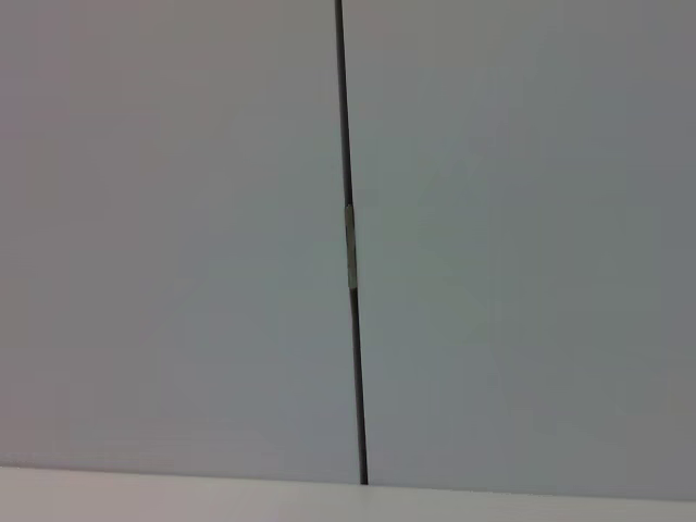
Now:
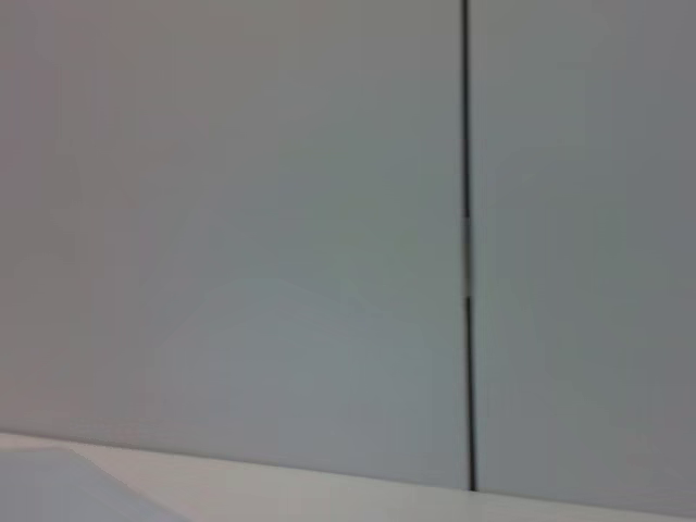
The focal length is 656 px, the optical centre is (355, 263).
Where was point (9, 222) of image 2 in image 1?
out of view
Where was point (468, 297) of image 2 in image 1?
[354, 288]
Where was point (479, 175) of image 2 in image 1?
[358, 162]
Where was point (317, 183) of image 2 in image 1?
[192, 173]
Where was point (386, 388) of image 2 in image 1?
[276, 386]
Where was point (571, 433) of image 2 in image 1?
[461, 420]
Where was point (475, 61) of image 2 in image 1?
[349, 43]
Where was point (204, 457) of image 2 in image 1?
[89, 468]
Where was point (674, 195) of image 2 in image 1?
[549, 178]
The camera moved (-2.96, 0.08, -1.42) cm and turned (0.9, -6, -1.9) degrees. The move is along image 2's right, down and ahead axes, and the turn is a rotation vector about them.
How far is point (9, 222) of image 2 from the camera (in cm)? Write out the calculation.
Same point in image 1: out of view, so can't triangulate
Estimated depth ≈ 50.7 cm
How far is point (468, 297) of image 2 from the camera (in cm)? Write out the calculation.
Same point in image 1: (354, 288)
Lens distortion: small
Without the rotation = (354, 288) rotated by (-0.9, 6, 1.9) degrees = (422, 300)
Disparity in x = 422 - 468 = -46 px
Pixels from centre = 422 - 355 = 67 px
Depth = (focal length * move right - pixels from centre * move ahead) / disparity = (656 * (-2.96) - 67 * (-1.42)) / (-46) = (-1941.76 - (-95.14)) / (-46) = -1846.62 / (-46) = 40.1 cm
